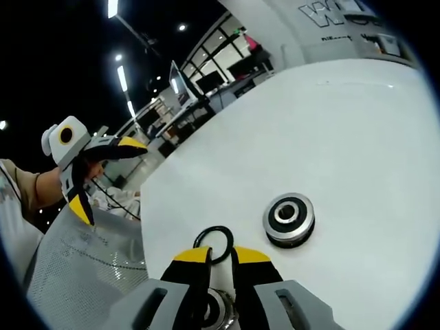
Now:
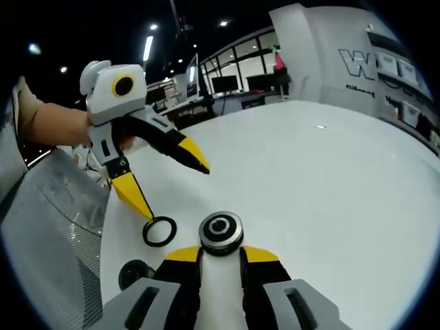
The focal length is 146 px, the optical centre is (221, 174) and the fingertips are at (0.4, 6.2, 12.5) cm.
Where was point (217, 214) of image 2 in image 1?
[280, 199]
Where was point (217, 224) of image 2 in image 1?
[283, 211]
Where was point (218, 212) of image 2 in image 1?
[280, 197]
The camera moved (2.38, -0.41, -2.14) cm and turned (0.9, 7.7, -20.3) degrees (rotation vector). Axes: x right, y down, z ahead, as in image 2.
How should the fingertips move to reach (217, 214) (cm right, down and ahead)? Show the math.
In image 1: (280, 199)
Lens distortion: too large to triangulate
Depth by eye ≈ 14.3 cm
Right of the camera = (x - centre x) * depth / focal length = (217 - 221) * 14.3 / 146 = -0.4 cm
Down from the camera = (y - centre y) * depth / focal length = (214 - 174) * 14.3 / 146 = 3.9 cm
Offset = (right, down, depth) - fingertips = (-0.4, 3.9, 14.3) - (0.4, 6.2, 12.5) = (-0.8, -2.3, 1.8) cm
Would the fingertips close on that exact spot? no
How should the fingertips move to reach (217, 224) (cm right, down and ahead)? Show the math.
In image 1: (283, 211)
Lens distortion: too large to triangulate
Depth by eye ≈ 13.2 cm
Right of the camera ≈ -0.4 cm
Down from the camera ≈ 4.7 cm
Offset = (right, down, depth) - fingertips = (-0.4, 4.7, 13.2) - (0.4, 6.2, 12.5) = (-0.8, -1.5, 0.7) cm
Would the fingertips close on that exact spot? maybe
